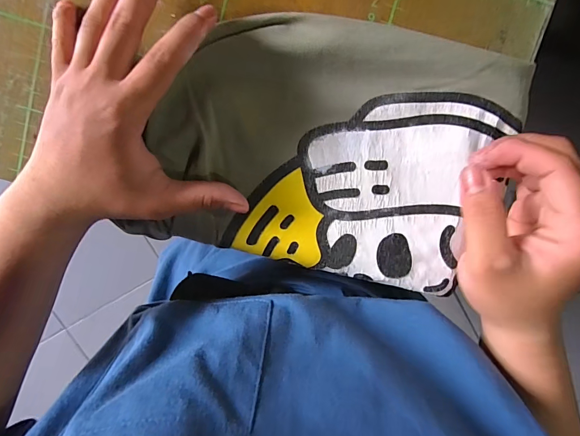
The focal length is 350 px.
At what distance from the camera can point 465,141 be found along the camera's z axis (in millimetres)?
230

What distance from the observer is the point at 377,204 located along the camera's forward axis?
0.24 meters

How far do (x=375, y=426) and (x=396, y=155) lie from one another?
0.16 metres

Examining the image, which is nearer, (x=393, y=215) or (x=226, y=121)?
(x=226, y=121)

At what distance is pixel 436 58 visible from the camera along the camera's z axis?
0.22 metres

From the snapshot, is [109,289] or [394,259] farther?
[109,289]

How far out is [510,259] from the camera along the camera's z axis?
0.18m

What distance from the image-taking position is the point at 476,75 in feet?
0.73

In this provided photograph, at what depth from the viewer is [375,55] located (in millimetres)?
215

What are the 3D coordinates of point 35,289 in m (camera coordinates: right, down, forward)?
(-0.145, 0.040, 0.204)

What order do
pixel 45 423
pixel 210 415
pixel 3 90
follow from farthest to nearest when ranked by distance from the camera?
pixel 3 90 → pixel 45 423 → pixel 210 415

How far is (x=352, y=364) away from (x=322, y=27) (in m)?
0.19

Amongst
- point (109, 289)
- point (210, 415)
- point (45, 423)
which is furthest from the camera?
point (109, 289)

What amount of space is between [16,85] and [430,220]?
0.28m

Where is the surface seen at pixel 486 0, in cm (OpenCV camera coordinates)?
(12.5, -13.8, 22.0)

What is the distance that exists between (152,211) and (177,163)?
0.04 m

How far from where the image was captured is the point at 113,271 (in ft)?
2.16

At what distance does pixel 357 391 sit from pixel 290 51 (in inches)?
7.53

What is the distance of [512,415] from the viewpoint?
0.19m

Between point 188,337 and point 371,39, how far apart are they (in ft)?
0.69

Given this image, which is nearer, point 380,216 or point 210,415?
point 210,415

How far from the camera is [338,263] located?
245 mm

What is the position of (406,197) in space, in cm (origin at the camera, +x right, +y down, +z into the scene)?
(7.9, -1.4, 23.8)
